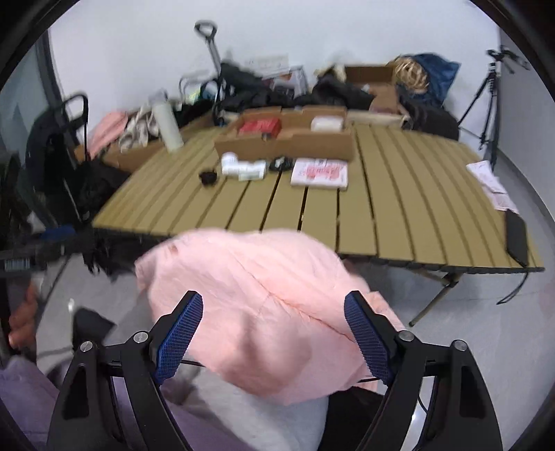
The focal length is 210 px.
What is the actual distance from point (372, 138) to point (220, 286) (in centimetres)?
55.8

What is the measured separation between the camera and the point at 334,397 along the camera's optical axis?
0.19 metres

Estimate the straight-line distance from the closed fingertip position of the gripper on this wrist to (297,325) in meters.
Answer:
0.05

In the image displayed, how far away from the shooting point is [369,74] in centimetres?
57.4

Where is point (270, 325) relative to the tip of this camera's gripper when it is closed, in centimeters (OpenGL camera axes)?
(-0.4, -3.5, -3.1)

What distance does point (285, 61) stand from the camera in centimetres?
88.5

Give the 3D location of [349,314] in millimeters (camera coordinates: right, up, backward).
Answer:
(42, -43, -106)

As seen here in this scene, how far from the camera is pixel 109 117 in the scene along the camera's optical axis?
1039 mm

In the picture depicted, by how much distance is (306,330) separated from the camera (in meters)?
0.16

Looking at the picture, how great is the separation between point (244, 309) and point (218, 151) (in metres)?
0.41

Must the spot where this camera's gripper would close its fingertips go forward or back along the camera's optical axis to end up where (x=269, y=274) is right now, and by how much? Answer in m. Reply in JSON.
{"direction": "forward", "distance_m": 0.048}

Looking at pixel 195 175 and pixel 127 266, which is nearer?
pixel 195 175

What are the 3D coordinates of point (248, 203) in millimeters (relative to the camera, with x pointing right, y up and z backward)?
(-46, 58, -383)

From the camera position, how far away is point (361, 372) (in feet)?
0.53

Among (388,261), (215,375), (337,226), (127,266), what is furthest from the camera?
(127,266)

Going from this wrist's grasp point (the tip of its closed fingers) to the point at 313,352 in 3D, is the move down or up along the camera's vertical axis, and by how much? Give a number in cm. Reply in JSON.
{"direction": "down", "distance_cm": 5.8}

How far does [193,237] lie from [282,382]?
0.16 m

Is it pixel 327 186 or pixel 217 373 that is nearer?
pixel 217 373

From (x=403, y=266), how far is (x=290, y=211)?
20.0cm

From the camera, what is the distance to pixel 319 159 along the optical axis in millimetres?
443

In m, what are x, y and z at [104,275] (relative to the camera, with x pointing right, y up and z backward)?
(-1.011, -0.239, -0.964)

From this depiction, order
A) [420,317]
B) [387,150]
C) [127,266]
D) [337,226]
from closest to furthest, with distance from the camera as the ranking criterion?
1. [337,226]
2. [387,150]
3. [420,317]
4. [127,266]

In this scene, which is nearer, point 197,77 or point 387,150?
point 387,150

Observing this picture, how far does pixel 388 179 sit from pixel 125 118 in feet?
5.42

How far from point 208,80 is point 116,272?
3.854 ft

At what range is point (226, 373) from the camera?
0.15m

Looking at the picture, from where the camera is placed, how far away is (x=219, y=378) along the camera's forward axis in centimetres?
17.9
